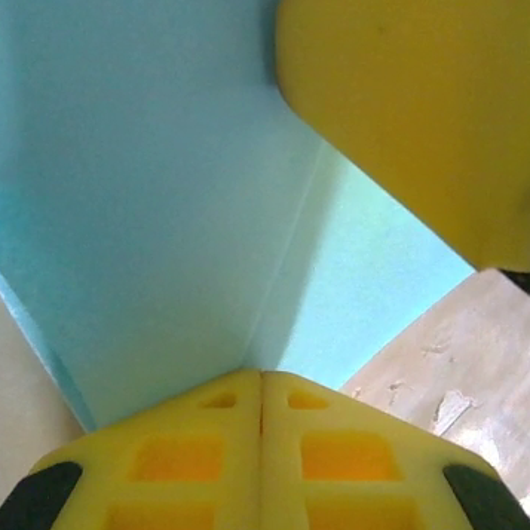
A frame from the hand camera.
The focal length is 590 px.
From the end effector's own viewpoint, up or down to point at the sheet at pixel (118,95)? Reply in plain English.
I'd say up.
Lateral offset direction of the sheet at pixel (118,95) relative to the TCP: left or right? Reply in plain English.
The sheet at pixel (118,95)? left.
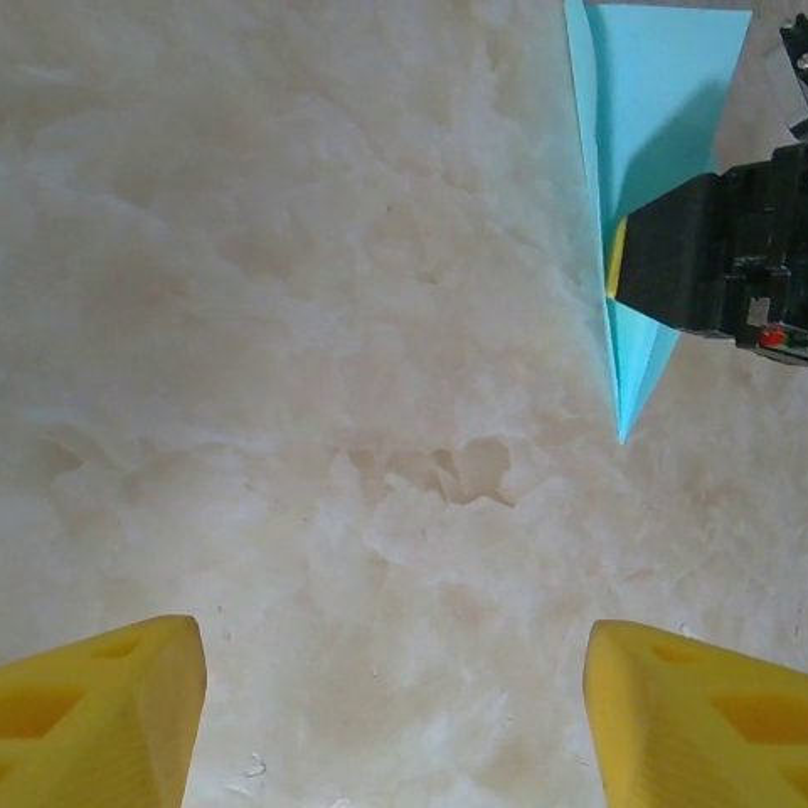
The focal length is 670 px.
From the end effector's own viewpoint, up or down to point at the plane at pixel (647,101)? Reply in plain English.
I'd say up.
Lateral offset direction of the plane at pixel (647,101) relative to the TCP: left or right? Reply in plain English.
The plane at pixel (647,101)? right.
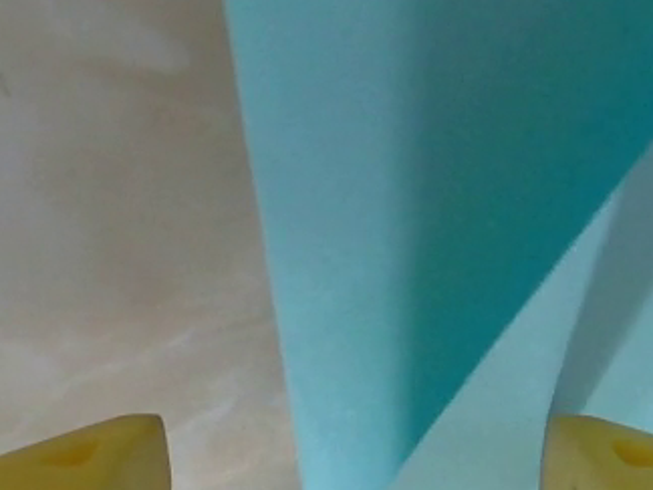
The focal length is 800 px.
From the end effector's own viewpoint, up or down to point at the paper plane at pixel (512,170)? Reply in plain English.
I'd say up.
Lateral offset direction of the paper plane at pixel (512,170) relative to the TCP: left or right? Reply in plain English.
The paper plane at pixel (512,170)? right.
